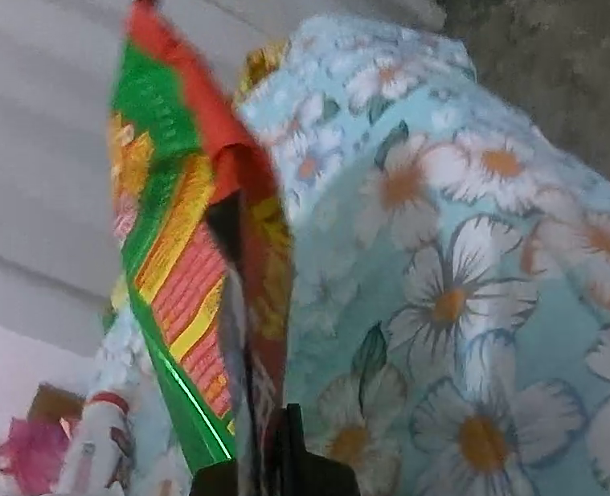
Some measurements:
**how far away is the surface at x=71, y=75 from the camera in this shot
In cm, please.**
approximately 104.2 cm

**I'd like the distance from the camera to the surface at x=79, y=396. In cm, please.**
approximately 129.9 cm

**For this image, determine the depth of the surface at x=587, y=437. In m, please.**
approximately 0.116 m

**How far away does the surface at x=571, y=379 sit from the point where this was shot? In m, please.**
approximately 0.129 m

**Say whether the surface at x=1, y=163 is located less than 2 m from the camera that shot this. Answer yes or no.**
yes

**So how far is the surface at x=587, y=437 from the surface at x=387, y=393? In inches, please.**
approximately 3.3 in

